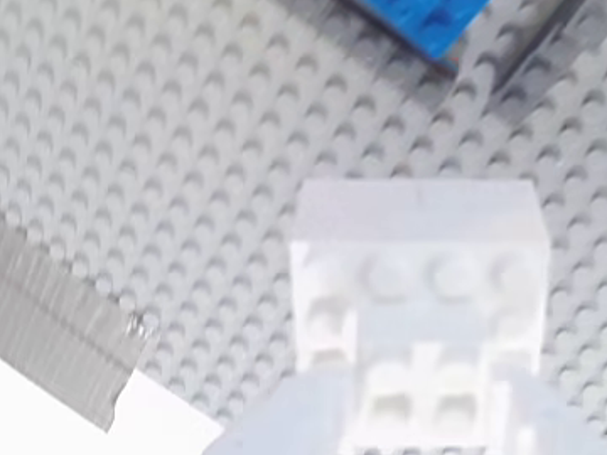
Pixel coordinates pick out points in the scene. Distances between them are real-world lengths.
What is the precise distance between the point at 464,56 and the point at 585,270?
0.195ft

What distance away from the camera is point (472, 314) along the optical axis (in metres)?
0.113

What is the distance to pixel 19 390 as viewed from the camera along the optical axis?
0.279 meters

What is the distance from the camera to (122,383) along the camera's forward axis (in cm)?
26.5

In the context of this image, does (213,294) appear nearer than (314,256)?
No

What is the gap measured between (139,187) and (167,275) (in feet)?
0.084

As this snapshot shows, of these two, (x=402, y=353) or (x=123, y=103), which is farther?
(x=123, y=103)

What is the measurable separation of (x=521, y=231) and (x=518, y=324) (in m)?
0.012

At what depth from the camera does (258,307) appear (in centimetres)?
23.9

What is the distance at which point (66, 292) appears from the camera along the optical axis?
25.3 cm

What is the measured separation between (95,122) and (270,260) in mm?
57

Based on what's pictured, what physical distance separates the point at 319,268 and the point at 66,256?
5.93 inches

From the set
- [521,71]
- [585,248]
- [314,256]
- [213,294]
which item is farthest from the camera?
[213,294]

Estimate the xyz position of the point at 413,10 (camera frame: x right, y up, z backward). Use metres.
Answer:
(0.021, 0.041, -0.172)

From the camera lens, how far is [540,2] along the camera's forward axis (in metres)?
0.187

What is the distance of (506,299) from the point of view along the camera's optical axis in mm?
112

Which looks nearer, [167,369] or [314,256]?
[314,256]

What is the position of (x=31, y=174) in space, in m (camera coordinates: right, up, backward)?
(-0.074, 0.014, -0.238)

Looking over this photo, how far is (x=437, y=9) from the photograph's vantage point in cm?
17.3

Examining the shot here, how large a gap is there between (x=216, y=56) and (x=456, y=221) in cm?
10.9

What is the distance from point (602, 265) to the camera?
0.212 m

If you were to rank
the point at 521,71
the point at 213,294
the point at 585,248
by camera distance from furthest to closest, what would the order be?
the point at 213,294 → the point at 585,248 → the point at 521,71

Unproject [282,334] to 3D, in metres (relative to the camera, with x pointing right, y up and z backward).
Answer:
(-0.006, -0.028, -0.242)
